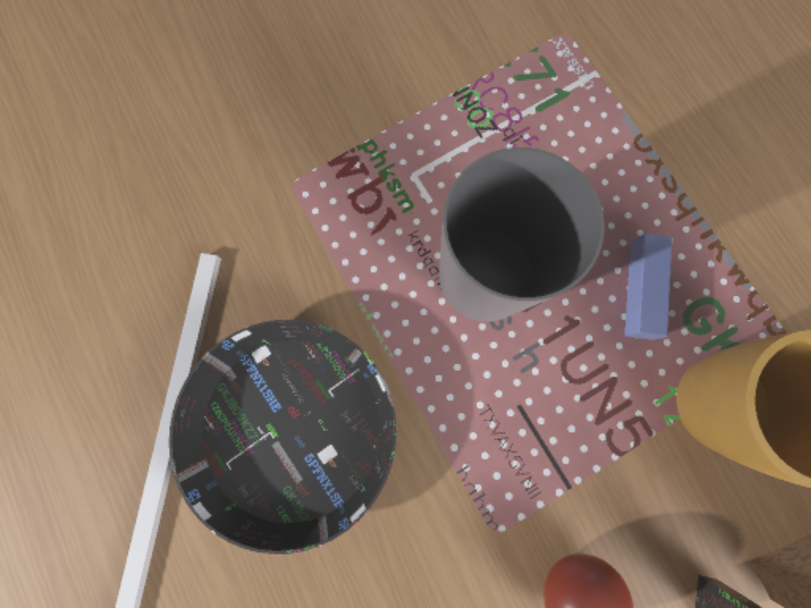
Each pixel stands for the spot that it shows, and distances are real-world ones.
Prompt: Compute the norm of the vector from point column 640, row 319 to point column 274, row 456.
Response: 23.9cm

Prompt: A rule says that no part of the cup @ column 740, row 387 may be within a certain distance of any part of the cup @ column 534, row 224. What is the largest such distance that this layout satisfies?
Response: 9.7cm

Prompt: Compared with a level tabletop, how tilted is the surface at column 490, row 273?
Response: 0°

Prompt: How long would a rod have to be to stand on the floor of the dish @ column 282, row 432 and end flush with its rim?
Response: 2.1cm

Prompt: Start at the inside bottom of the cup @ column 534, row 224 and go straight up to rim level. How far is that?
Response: 10.2cm

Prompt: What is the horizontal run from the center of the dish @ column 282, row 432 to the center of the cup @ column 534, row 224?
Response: 15.8cm

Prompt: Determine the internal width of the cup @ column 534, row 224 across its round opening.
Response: 6.9cm

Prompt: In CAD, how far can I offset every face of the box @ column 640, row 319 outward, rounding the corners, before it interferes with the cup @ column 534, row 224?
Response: 6.1cm

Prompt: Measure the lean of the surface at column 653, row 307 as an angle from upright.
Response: 90°

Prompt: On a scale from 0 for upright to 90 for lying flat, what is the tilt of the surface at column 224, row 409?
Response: 90°

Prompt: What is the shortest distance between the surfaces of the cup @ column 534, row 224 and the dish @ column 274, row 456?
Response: 6.0cm

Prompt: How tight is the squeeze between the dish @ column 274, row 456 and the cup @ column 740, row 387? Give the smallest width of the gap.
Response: 17.1cm

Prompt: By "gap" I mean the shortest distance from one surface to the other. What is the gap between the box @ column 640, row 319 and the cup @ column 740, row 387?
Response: 2.4cm

